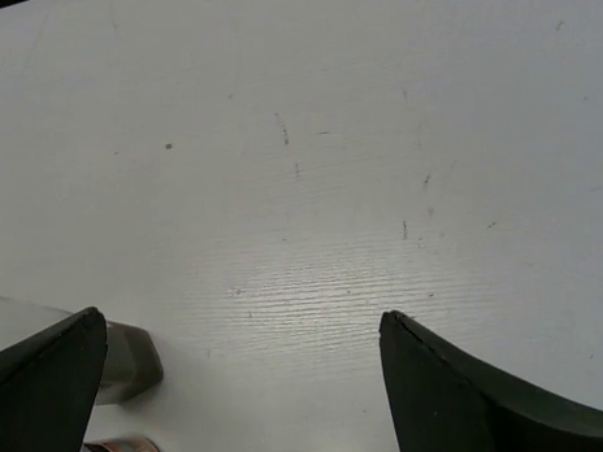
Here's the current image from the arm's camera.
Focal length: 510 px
* **extra depth of the spot at pixel (329,240) over the spot at pixel (525,434):** 13.7 inches.
* **distance from camera to the spot at pixel (18,372):** 3.5 inches.
* **depth to the spot at pixel (121,204):** 18.4 inches.
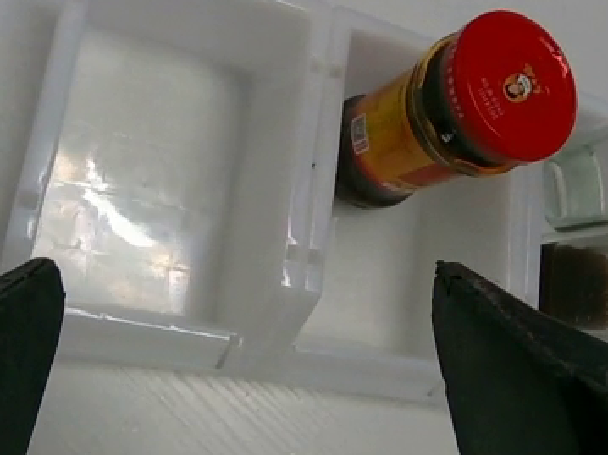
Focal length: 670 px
* **extra depth of the spot at pixel (346,235) over the spot at pixel (300,115):** 3.4 inches.
* **distance from camera to the spot at pixel (168,14):** 12.2 inches.
* **depth to the spot at pixel (198,92):** 14.1 inches.
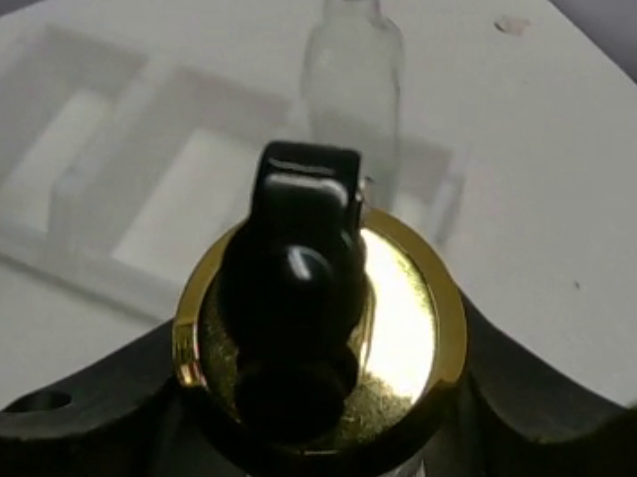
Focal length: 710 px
* **extra depth of the spot at pixel (497,203) over the spot at pixel (370,345):** 17.6 inches.
* **distance from camera to the spot at pixel (72,178):** 19.1 inches.
* **depth to the spot at pixel (185,454):** 3.4 inches.
